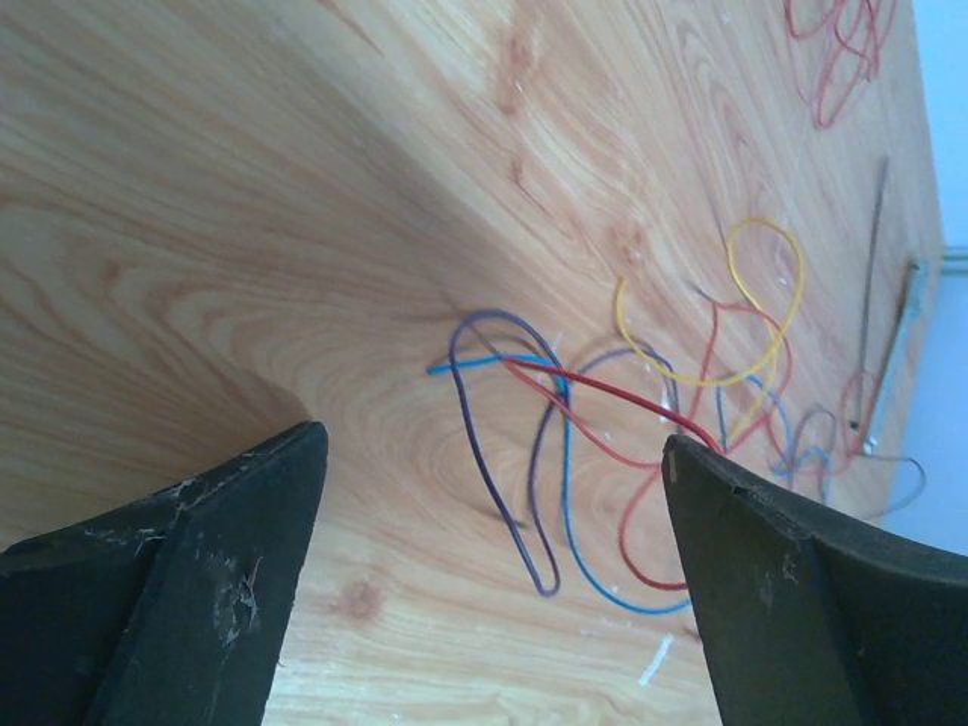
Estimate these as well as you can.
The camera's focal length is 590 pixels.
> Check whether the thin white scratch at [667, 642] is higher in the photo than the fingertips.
No.
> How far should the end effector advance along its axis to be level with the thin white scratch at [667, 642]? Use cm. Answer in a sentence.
The gripper's remaining advance to be level with the thin white scratch at [667, 642] is 1.2 cm.
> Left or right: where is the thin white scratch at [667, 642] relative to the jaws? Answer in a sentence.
Horizontally, the thin white scratch at [667, 642] is offset from the gripper to the right.
